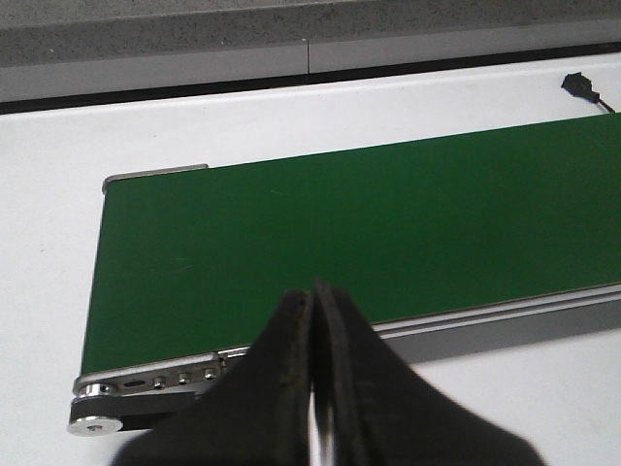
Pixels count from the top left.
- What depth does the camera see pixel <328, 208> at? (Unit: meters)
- Estimated at 0.341 meters.
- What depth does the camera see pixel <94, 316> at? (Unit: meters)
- Estimated at 0.291 meters.
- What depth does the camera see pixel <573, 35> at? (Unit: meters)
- Estimated at 0.550 meters.
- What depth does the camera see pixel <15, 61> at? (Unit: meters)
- Estimated at 0.481 meters.
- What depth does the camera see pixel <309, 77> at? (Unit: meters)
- Estimated at 0.543 meters.
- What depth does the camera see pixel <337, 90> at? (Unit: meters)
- Estimated at 0.534 meters.
